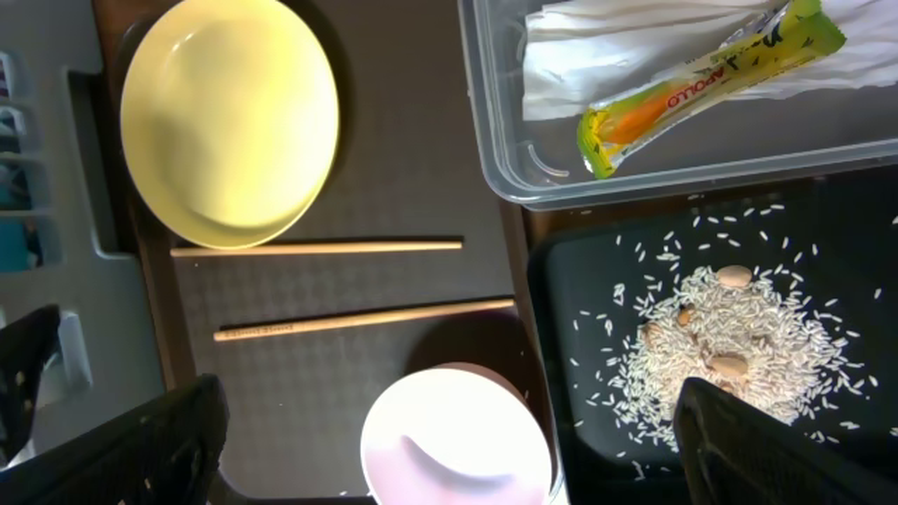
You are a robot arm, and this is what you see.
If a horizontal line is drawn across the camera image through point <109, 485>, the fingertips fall above it.
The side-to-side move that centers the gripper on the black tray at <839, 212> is 23 cm to the right.
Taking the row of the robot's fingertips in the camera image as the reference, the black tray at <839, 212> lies above it.
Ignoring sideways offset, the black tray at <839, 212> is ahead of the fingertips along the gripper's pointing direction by 18 cm.
